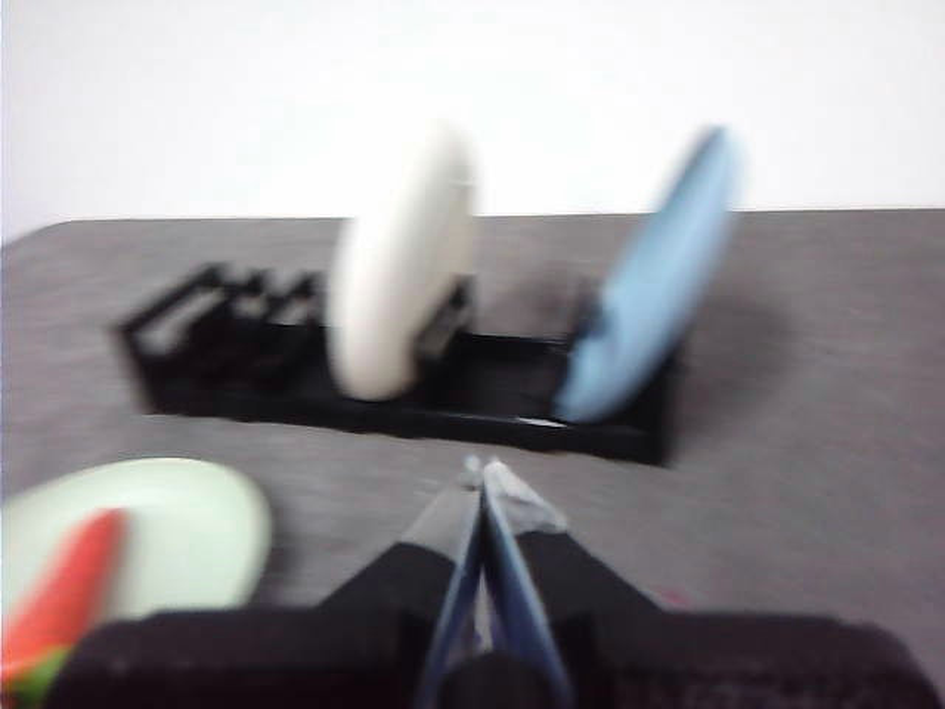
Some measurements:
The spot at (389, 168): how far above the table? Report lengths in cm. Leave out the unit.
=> 18.8
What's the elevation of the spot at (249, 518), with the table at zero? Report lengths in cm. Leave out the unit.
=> 2.2
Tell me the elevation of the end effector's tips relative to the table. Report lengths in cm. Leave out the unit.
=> 19.9
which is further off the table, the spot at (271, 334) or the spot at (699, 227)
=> spot at (699, 227)
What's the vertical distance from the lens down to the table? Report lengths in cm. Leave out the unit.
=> 29.2
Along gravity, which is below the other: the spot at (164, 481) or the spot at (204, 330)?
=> spot at (164, 481)
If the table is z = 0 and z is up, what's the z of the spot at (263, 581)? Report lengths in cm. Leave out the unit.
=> 0.0
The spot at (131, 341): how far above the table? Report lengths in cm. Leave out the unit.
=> 6.4
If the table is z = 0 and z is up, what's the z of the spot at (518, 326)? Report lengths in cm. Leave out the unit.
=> 0.0
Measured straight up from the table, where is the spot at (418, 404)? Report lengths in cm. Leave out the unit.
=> 2.1
